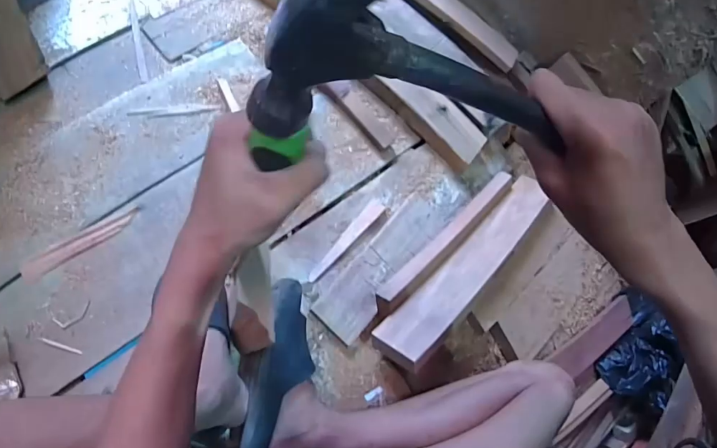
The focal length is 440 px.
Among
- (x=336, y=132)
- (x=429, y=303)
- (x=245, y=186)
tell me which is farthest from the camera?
(x=336, y=132)

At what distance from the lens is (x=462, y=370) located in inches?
29.42

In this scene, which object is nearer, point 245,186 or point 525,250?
point 245,186

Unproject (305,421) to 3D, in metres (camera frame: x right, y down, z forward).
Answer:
(-0.062, 0.260, 0.538)

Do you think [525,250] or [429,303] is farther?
[525,250]

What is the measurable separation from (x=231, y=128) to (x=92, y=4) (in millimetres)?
713

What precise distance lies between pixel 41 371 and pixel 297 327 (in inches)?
15.12

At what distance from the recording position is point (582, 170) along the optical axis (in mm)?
210

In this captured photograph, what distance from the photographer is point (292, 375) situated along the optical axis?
1.804ft

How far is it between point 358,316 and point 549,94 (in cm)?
53.3

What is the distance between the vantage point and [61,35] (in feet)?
2.076

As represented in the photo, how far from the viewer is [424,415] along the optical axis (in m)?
0.564

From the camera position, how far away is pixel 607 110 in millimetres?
193

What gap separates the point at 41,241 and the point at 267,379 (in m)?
0.402

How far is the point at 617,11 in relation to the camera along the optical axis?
28.01 inches

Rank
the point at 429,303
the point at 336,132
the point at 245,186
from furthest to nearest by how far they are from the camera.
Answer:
the point at 336,132
the point at 429,303
the point at 245,186

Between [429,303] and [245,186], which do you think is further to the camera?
[429,303]

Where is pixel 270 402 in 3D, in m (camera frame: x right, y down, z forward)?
(-0.106, 0.227, 0.521)

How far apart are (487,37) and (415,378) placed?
69.5 cm

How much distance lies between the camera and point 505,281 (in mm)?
776

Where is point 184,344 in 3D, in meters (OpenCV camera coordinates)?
(-0.110, 0.078, 0.260)

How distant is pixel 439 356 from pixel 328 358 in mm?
182

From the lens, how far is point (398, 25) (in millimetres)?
842
